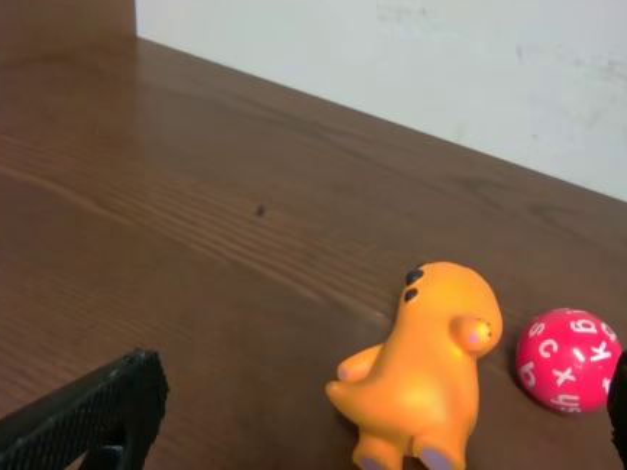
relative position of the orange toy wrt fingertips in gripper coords right by 1.3 cm, down by 10.1 cm and forward by 9.1 cm
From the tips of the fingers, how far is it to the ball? 22.4 cm
